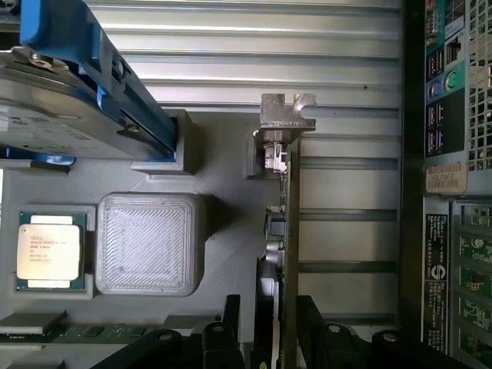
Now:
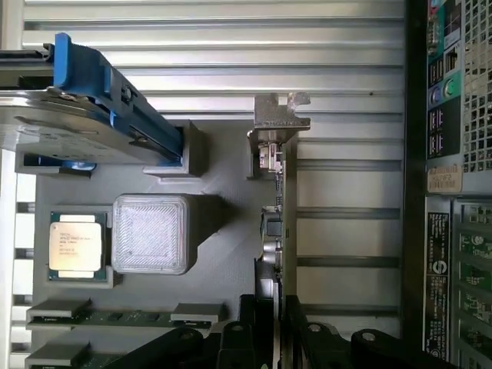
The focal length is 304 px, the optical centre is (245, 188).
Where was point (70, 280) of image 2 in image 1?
[41, 290]
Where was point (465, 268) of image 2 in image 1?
[465, 273]
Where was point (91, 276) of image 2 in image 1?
[67, 285]
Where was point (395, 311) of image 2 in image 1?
[391, 320]
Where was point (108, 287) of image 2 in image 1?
[86, 299]
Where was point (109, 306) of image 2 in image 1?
[88, 319]
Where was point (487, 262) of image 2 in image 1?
[487, 266]
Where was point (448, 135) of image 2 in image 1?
[448, 131]
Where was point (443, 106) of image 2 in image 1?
[443, 100]
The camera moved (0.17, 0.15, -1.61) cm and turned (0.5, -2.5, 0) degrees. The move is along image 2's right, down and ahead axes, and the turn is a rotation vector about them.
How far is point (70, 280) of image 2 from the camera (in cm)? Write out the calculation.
Match in image 1: (41, 290)
Lens distortion: small
With the camera's turn undone = (41, 290) rotated by (-0.5, 2.5, 0) degrees = (59, 290)
Parallax in x = 59 - 70 = -11 px
Pixels from centre = 59 - 245 = -186 px
Depth = (focal length * move right - pixels from centre * move ahead) / parallax = (304 * 0.17 - (-186) * (-1.61)) / (-11) = (51.68 - 299.46) / (-11) = -247.78 / (-11) = 22.5 cm
